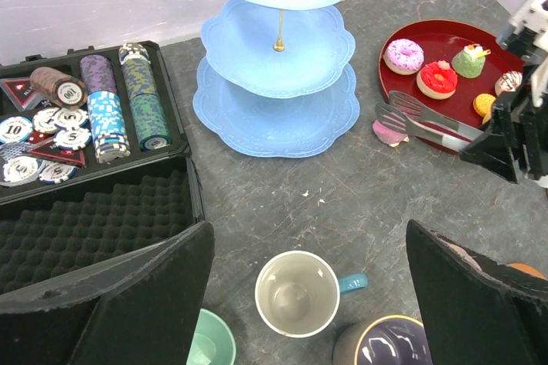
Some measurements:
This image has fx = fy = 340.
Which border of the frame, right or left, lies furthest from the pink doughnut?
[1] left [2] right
[1] left
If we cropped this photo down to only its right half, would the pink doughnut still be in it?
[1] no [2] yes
[2] yes
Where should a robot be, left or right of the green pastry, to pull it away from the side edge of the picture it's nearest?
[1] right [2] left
[2] left
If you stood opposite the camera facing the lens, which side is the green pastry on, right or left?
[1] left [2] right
[1] left
